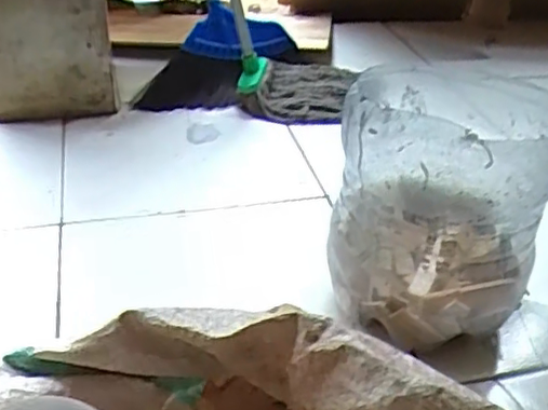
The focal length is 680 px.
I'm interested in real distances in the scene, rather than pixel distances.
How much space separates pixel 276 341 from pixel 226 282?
0.559m

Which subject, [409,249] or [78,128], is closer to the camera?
[409,249]

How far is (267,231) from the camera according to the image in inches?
42.53

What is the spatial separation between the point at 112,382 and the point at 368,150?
33.9cm

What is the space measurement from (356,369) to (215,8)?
0.983m

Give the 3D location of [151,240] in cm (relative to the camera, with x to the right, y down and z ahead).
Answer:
(-18.5, 5.3, 104.3)

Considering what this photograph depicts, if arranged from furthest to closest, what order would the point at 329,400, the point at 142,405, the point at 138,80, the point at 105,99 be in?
the point at 138,80
the point at 105,99
the point at 142,405
the point at 329,400

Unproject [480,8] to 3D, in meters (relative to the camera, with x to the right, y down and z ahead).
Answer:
(0.483, -0.461, 1.573)

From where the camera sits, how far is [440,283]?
29.61 inches

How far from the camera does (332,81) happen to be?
4.325ft

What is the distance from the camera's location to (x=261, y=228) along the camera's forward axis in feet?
3.528

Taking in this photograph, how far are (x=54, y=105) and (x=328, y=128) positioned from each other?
0.488 m

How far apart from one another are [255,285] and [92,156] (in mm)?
397

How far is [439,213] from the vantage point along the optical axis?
2.183 feet

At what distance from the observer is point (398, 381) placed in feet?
1.707

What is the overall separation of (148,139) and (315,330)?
77.4 cm

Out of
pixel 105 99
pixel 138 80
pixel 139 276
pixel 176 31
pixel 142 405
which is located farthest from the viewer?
pixel 176 31

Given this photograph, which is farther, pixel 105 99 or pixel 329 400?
pixel 105 99

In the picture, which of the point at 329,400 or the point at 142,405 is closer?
the point at 329,400

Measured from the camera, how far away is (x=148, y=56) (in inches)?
55.03

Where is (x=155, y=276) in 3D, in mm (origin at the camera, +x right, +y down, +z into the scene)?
(-188, 114, 1089)

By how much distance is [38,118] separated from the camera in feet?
4.070

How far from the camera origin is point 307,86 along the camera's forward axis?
1.314 meters
